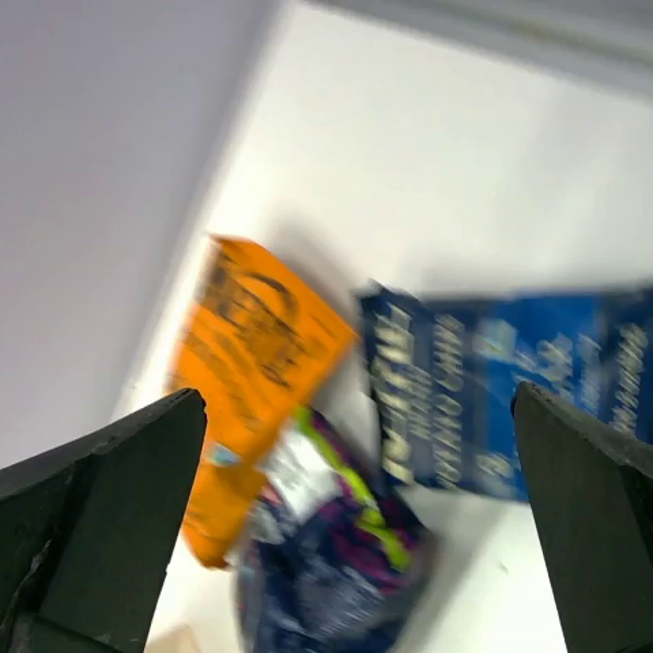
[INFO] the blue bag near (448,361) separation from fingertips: 18.0 centimeters
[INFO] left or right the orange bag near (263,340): Left
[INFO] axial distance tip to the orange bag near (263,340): 19.0 centimeters
